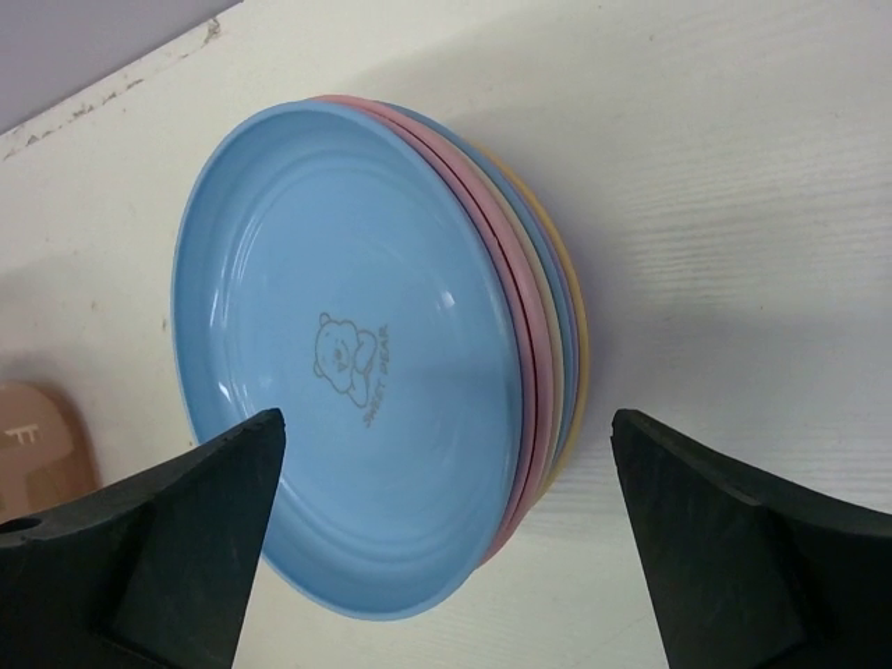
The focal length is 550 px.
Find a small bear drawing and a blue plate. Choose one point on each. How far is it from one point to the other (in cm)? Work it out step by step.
Small bear drawing: pixel (344, 347), depth ≈ 22.7 cm
Blue plate: pixel (339, 298), depth ≈ 22.4 cm
Difference in the image plane ≈ 2.0 cm
Depth difference = 22.7 − 22.4 = 0.3 cm
Distance = √(difference in the image plane² + depth difference²) = √(2.0² + 0.3²) = 2.0 cm
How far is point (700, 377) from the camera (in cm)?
22.5
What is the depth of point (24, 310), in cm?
48.6
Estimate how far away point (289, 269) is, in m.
0.237
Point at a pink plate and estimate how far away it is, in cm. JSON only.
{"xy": [506, 251], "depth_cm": 16.1}
